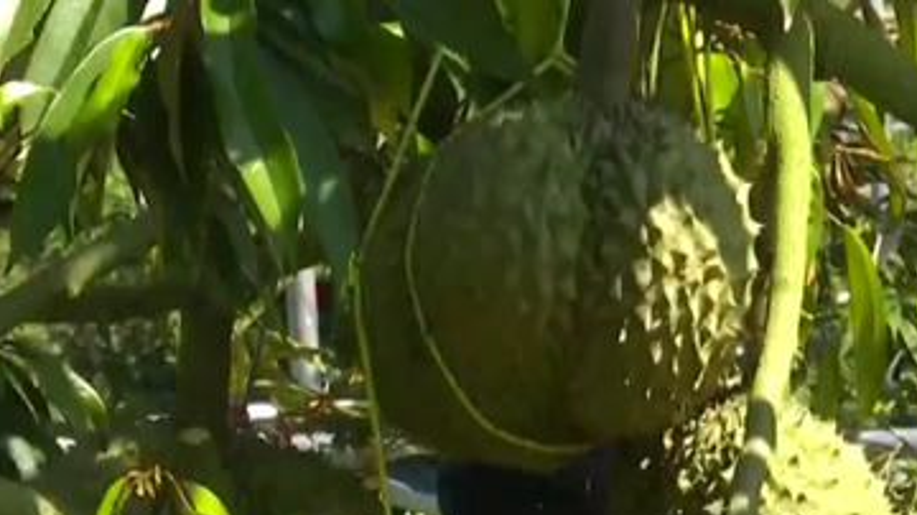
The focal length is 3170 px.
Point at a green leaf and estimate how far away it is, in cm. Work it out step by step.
Pixel: (75, 136)
Edges: (14, 256), (131, 26)
Apparent size = sqrt((131 - 14)^2 + (256 - 26)^2) = 258 px
Physical size: about 12.3 cm
Depth = focal length * physical size / apparent size = 3170 * 12.3 / 258 = 151.1 cm
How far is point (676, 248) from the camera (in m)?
1.561
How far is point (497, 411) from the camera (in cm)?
159.0
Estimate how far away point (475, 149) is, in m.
1.575
